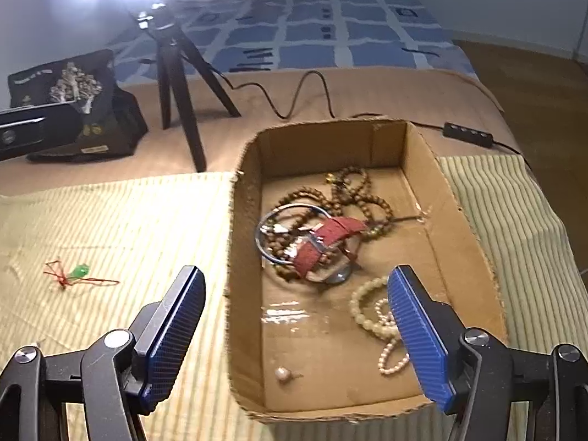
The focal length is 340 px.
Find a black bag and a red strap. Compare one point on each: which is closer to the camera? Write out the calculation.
Black bag: at (84, 81), depth ≈ 38.4 cm
Red strap: at (335, 230), depth ≈ 24.5 cm
Depths: 24.5 < 38.4
Closer: red strap
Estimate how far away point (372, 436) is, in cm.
18.5
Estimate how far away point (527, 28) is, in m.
1.358
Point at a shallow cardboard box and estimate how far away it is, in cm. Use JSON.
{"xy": [298, 326], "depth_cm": 24.9}
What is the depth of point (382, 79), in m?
0.524
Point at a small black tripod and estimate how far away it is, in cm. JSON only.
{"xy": [173, 46], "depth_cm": 35.0}
